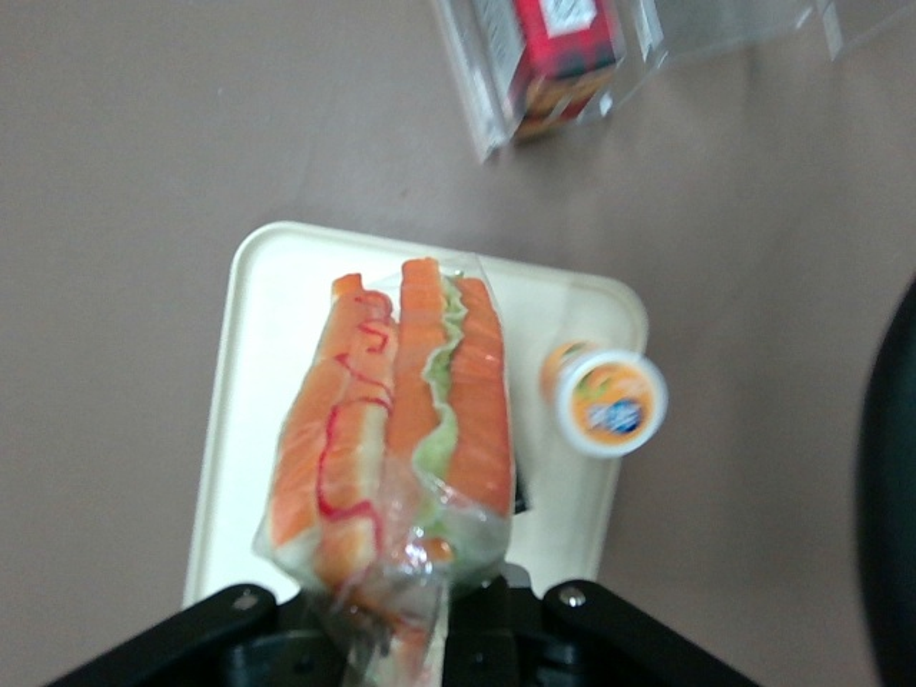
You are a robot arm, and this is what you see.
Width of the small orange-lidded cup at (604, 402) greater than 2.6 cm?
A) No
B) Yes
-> B
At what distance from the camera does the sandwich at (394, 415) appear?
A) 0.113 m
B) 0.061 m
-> A
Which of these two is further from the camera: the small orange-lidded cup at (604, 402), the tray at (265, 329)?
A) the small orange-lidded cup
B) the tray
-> B
